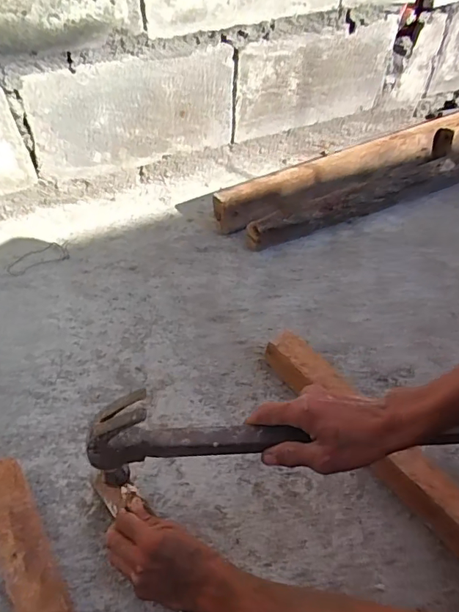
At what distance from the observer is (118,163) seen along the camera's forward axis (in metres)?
0.969

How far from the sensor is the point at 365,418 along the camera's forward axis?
0.388 metres

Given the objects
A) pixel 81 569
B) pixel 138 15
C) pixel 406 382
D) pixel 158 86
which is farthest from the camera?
pixel 158 86

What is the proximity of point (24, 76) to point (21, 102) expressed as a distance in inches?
1.65

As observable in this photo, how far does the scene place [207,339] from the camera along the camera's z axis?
75.4 cm

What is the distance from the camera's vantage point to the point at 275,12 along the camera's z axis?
2.938 ft

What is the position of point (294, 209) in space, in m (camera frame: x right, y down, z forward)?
(0.122, -0.176, 0.908)

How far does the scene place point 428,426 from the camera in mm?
381

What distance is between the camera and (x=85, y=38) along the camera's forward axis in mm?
798

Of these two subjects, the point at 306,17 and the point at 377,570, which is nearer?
the point at 377,570

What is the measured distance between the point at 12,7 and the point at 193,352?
56.4 centimetres

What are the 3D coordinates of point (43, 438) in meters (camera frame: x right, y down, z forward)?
(-0.248, 0.179, 0.631)

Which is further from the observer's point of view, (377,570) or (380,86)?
(380,86)

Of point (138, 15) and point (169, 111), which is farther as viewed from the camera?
point (169, 111)

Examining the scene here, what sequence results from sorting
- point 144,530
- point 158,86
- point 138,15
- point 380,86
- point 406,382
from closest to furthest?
point 144,530 < point 406,382 < point 138,15 < point 158,86 < point 380,86

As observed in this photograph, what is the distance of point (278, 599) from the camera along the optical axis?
1.247 feet

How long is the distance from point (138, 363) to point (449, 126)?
85.5cm

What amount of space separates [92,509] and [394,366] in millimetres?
481

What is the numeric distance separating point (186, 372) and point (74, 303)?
233mm

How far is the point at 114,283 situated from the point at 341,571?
22.17 inches

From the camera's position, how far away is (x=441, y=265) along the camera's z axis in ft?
2.953

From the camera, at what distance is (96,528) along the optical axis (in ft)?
1.815

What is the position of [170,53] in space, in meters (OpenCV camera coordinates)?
(-0.101, -0.432, 0.867)
